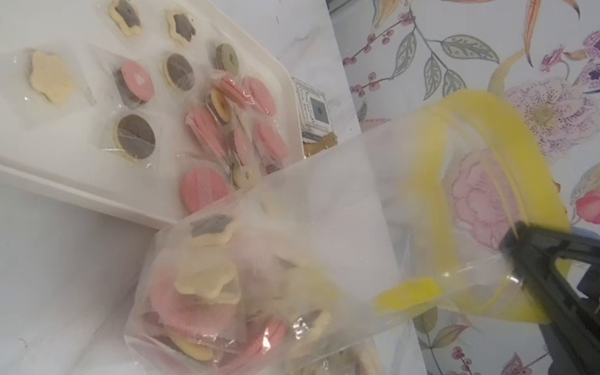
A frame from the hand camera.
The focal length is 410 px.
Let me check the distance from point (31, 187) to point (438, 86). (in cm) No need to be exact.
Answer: Somewhere around 71 cm.
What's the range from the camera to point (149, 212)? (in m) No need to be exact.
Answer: It's roughly 0.27 m from the lens.
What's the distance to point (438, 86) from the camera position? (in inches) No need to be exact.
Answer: Around 31 in.
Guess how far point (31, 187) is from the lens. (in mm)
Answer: 197 mm from the camera.
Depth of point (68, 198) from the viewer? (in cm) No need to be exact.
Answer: Its depth is about 21 cm.
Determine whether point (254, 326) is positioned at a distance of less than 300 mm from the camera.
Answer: yep
